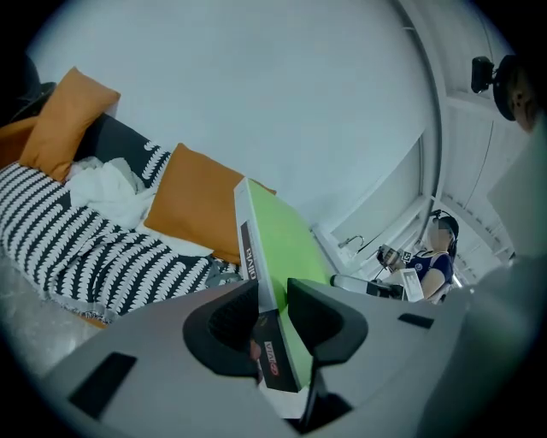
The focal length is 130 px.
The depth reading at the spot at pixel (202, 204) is 516mm.
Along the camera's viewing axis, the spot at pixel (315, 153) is 745mm out.
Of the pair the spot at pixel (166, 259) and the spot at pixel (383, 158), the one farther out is the spot at pixel (383, 158).
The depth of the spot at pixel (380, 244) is 2026mm.
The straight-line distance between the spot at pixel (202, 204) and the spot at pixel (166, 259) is 289mm.
